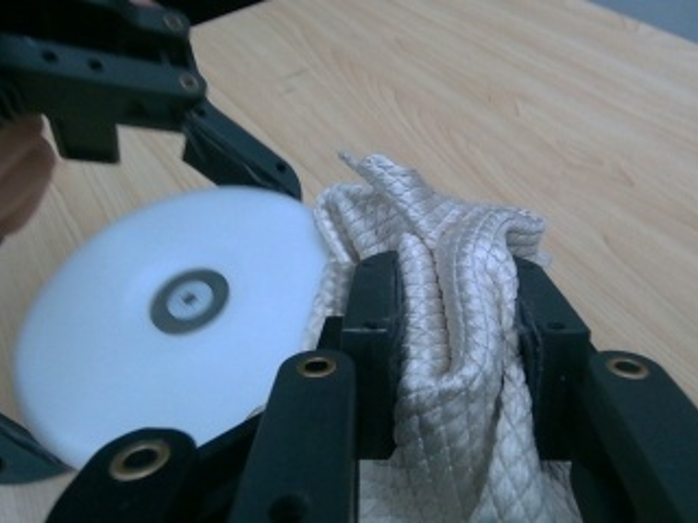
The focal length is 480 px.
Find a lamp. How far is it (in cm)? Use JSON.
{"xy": [166, 317], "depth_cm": 11.4}
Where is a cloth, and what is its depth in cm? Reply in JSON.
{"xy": [439, 327], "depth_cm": 8.7}
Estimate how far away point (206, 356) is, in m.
0.107
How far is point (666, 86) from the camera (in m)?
0.364
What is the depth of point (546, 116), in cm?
34.7
